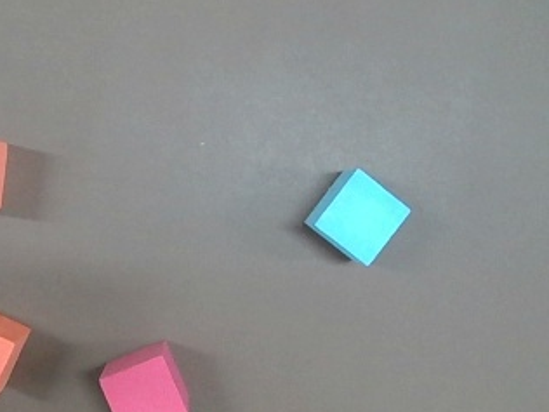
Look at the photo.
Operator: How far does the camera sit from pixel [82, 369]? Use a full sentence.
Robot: The estimated depth of pixel [82, 369] from the camera is 61.3 cm.
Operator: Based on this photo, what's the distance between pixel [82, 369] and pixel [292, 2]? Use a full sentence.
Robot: The Euclidean distance from pixel [82, 369] to pixel [292, 2] measures 39.1 cm.
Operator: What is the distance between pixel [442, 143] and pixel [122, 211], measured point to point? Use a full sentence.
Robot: The estimated distance from pixel [122, 211] to pixel [442, 143] is 30.1 cm.
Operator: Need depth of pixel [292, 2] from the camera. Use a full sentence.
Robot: From the lens, pixel [292, 2] is about 62.7 cm away.
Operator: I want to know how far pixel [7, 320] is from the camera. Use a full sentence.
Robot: Relative to the camera, pixel [7, 320] sits at a depth of 59.2 cm.
